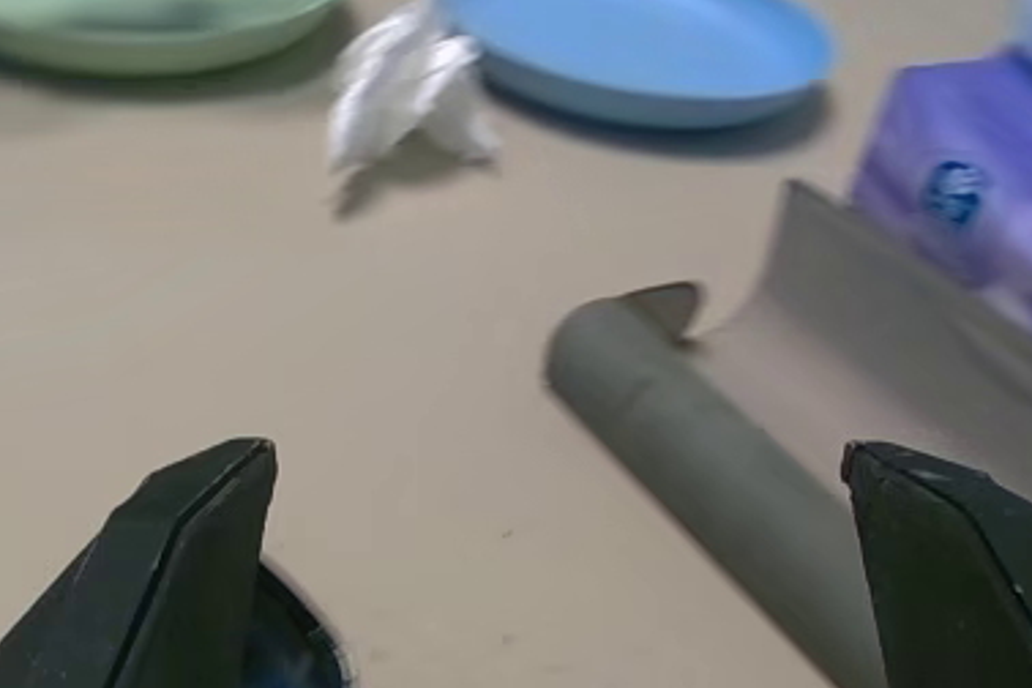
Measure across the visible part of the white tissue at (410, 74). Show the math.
Actual size ≈ 5.0 cm
Edge pixels: (336, 80), (475, 69)
Apparent size = √((475 - 336)² + (80 - 69)²) = 139 px
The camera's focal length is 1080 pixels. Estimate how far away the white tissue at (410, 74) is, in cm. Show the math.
Distance from the camera = focal length · actual size / apparent size = 1080 · 5.0 / 139 = 38.8 cm
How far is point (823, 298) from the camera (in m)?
0.318
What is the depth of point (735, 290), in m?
0.362
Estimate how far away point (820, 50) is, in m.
0.490
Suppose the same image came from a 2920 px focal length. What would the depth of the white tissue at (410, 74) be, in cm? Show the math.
Distance from the camera = focal length · actual size / apparent size = 2920 · 5.0 / 139 = 105.0 cm
